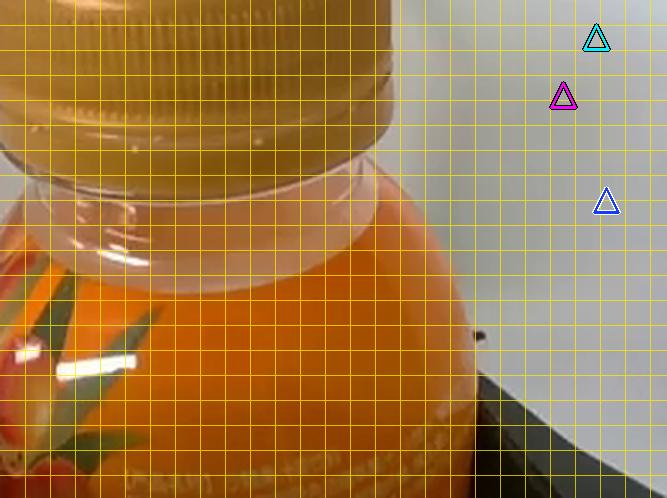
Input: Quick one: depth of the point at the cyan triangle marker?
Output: ~35.5 centimetres.
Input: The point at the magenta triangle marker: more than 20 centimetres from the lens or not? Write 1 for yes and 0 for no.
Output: 1
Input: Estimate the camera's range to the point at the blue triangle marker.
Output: ~36.8 centimetres.
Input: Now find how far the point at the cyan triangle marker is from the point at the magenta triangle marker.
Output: ~2.4 centimetres.
